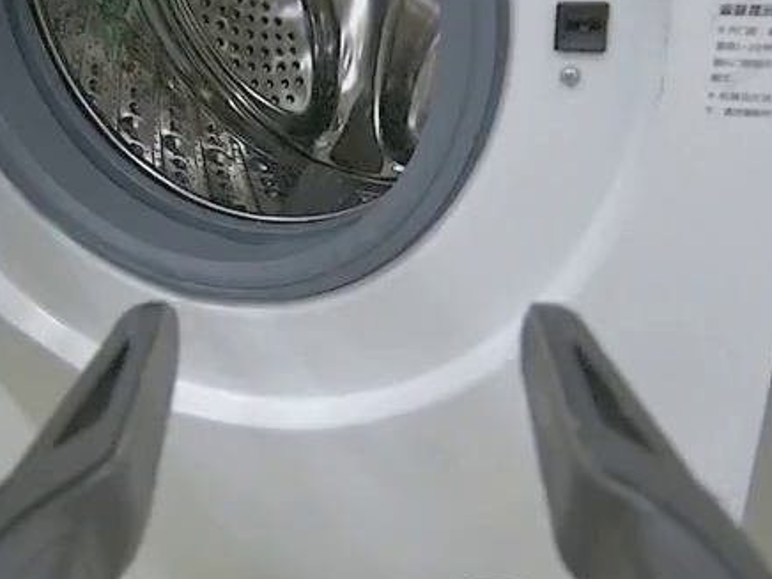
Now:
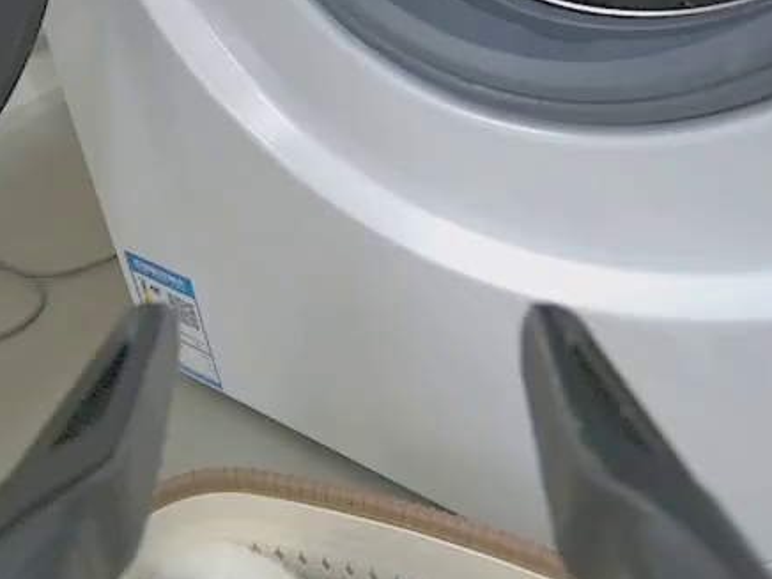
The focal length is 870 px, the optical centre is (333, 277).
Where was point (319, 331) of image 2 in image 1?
hidden
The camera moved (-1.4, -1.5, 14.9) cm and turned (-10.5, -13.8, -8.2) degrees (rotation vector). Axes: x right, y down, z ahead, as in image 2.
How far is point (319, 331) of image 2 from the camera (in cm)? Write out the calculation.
Same point in image 1: hidden, so can't triangulate
Depth ≈ 51.3 cm
